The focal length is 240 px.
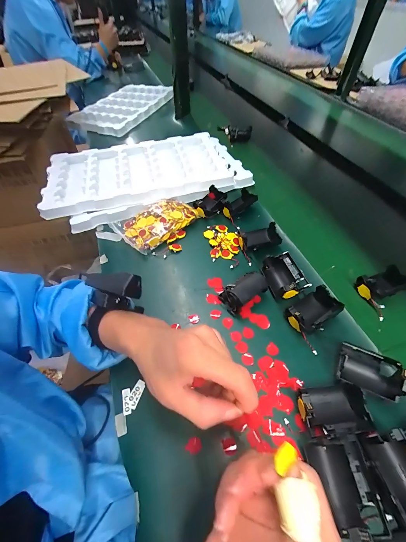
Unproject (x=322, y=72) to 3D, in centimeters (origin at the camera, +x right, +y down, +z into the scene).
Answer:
(53.9, -89.5, 106.7)

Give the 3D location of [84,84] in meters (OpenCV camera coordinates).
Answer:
(-0.582, -0.918, 1.163)

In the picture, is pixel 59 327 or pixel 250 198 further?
pixel 250 198

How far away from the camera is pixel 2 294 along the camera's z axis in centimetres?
29.5

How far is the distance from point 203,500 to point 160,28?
2576 mm

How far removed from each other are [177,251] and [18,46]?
78.76 inches

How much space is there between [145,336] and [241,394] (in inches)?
4.19

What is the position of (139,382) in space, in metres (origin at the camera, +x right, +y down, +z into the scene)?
(-0.085, 0.150, 0.318)

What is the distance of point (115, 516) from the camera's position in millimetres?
333

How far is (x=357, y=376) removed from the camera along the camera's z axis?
0.302 metres

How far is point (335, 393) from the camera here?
0.290m

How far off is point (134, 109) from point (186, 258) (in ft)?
2.331

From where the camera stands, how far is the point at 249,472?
0.570ft

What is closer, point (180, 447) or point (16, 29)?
point (180, 447)

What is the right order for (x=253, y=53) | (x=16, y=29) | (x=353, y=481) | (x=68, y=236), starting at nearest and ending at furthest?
(x=353, y=481)
(x=68, y=236)
(x=253, y=53)
(x=16, y=29)

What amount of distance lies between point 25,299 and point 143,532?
0.295m

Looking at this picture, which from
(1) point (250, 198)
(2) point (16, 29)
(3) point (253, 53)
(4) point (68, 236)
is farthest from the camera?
(2) point (16, 29)

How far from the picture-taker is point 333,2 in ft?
3.943

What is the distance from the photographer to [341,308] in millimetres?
338

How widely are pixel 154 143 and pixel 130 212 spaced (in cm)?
26.0

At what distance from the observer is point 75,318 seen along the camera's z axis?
282mm

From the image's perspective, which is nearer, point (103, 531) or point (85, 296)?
point (85, 296)

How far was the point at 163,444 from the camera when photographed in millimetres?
280
